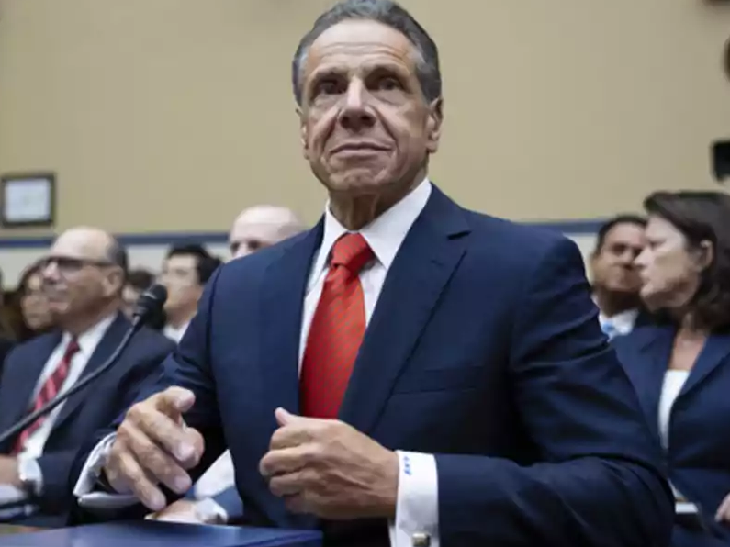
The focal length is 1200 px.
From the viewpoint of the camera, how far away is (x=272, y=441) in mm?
1238

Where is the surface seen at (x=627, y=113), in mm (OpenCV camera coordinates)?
(1151, -702, 5267)

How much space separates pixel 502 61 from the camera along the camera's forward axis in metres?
5.52

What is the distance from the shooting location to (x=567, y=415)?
4.55 ft

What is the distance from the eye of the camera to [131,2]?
20.3ft

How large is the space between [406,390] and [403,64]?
425 mm

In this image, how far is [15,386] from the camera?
10.7ft

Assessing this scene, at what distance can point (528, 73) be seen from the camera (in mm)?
5471

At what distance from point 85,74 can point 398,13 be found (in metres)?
4.98

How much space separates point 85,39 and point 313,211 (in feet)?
5.32

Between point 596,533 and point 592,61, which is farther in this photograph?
point 592,61

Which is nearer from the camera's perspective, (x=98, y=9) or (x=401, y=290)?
(x=401, y=290)

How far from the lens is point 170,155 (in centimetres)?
607

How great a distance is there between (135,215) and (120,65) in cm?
79

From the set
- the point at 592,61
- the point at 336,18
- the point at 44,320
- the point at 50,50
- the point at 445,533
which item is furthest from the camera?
the point at 50,50

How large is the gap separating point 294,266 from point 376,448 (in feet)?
1.30

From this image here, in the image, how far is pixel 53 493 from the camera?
9.34ft

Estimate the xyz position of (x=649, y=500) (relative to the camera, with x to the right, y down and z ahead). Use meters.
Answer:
(0.32, 0.26, 1.36)

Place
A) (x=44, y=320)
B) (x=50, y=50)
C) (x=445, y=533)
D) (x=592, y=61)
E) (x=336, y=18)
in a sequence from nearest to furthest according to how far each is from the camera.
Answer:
(x=445, y=533) < (x=336, y=18) < (x=44, y=320) < (x=592, y=61) < (x=50, y=50)

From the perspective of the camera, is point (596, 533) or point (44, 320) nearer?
point (596, 533)

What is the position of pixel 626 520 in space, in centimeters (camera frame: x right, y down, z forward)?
(29, 27, 134)

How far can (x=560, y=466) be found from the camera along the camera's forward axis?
4.40 feet

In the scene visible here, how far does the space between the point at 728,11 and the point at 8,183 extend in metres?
3.69
